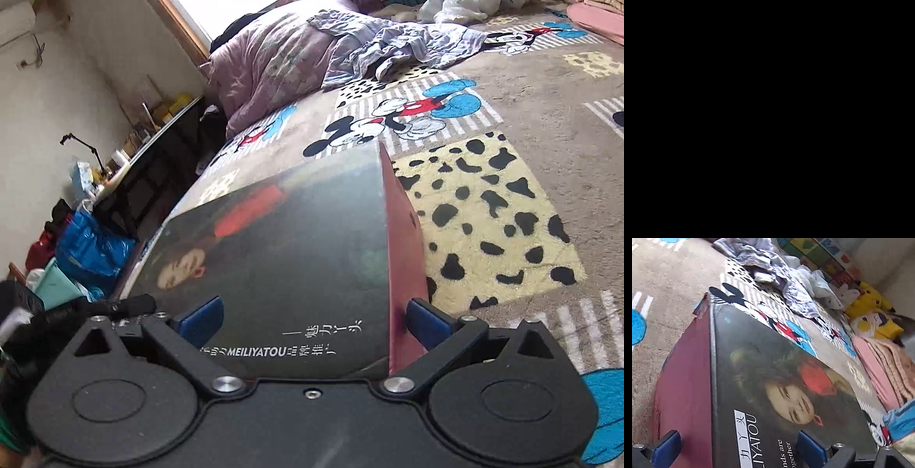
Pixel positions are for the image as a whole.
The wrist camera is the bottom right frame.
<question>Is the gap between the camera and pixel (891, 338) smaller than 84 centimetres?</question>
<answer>No</answer>
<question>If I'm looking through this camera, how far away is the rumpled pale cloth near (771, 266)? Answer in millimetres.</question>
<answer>890 millimetres or so.</answer>
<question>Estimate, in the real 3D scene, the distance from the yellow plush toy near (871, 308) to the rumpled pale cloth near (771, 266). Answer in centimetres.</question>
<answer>Close to 111.9 centimetres.</answer>
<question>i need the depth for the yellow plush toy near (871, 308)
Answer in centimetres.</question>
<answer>I'd say 166.6 centimetres.</answer>
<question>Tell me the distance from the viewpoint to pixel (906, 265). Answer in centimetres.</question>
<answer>Roughly 172.1 centimetres.</answer>
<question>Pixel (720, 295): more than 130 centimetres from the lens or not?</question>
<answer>No</answer>
